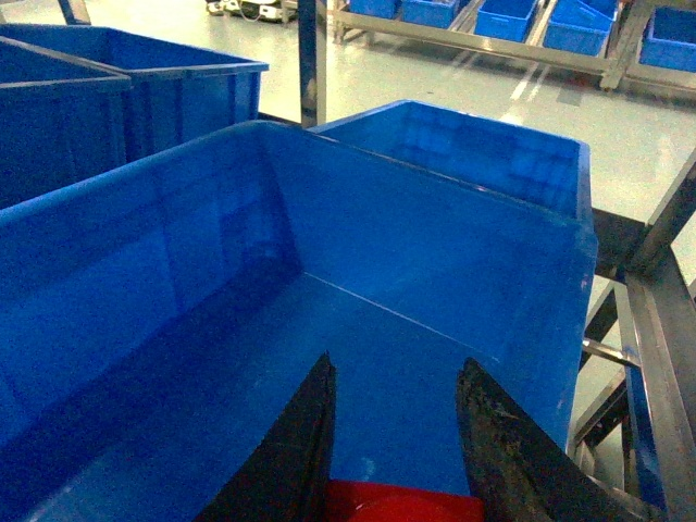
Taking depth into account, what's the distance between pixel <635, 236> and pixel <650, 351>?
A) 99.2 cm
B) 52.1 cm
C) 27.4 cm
C) 27.4 cm
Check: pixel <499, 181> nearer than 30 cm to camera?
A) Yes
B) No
B) No
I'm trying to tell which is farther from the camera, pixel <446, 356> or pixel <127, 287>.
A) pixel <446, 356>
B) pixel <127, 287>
A) pixel <446, 356>
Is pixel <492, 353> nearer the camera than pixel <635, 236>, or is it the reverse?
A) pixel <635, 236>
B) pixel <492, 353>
B) pixel <492, 353>
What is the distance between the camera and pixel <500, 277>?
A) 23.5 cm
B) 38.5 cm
B) 38.5 cm
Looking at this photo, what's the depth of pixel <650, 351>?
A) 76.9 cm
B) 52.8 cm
B) 52.8 cm
